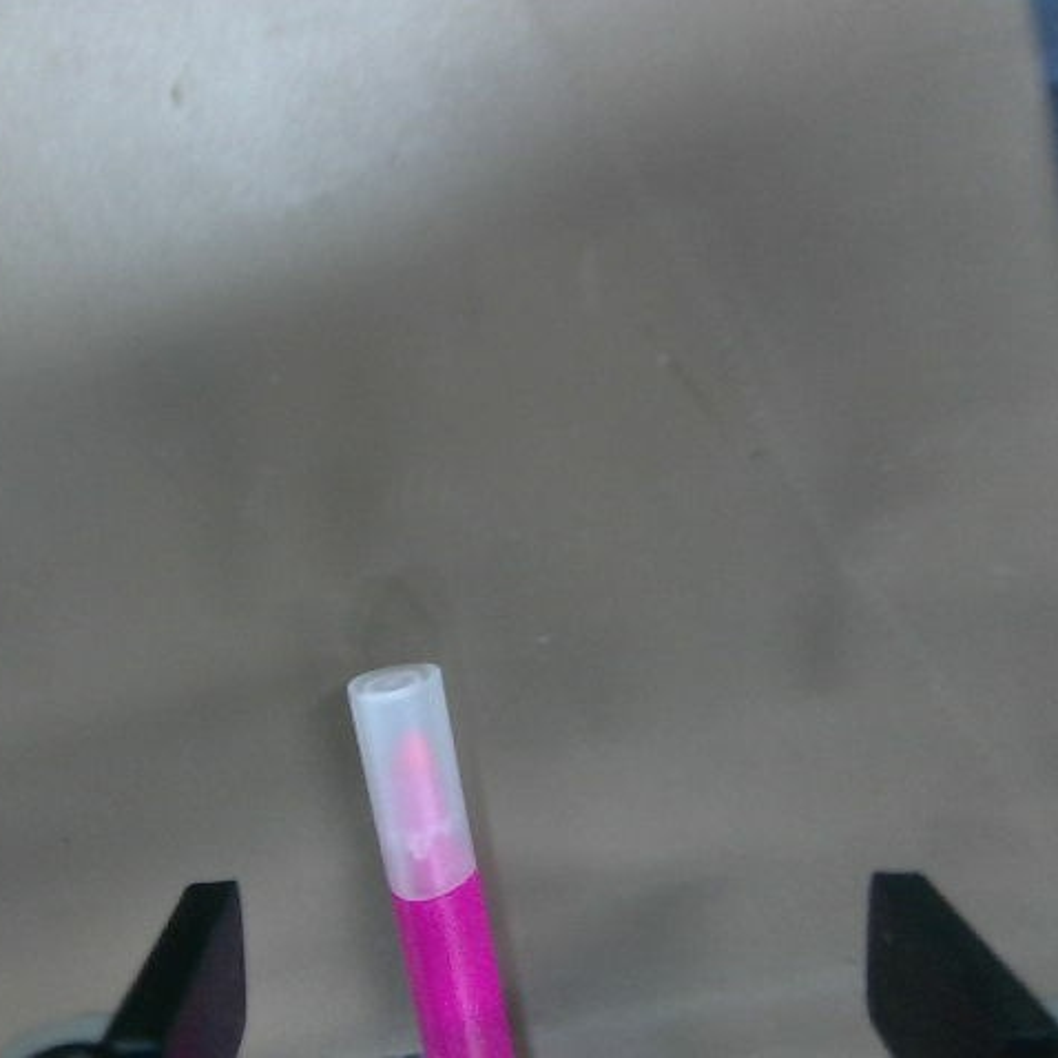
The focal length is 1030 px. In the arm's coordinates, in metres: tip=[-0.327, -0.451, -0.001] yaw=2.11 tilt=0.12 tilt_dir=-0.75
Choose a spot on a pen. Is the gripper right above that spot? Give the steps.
Pen: at (397, 702)
Where the gripper would land: (552, 849)
Gap right in the image ≈ -0.024 m
Gap up in the image ≈ 0.030 m
Image right, in the arm's axes = (cos(yaw), sin(yaw)) = (cos(2.11), sin(2.11)) = (-0.513, 0.858)
Image up, in the arm's axes = (-sin(yaw), cos(yaw)) = (-0.858, -0.513)
Move = gap right × image right + gap up × image up = -0.024 × (-0.513, 0.858) + 0.030 × (-0.858, -0.513) = (-0.013, -0.036) m
Target = tip + move = (-0.327, -0.451) + (-0.013, -0.036) = (-0.340, -0.487) m
Distance to move = √((-0.013)² + (-0.036)²) = 0.038 m
Lined up (within 0.02 m)? 0.038 ≥ 0.02, so no
